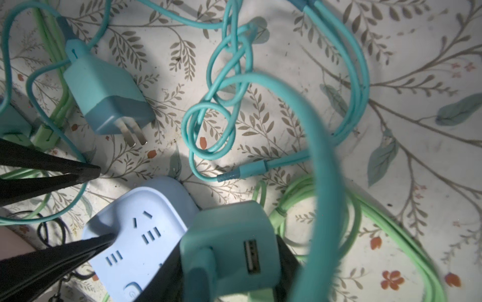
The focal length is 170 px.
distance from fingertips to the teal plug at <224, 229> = 3.1 centimeters
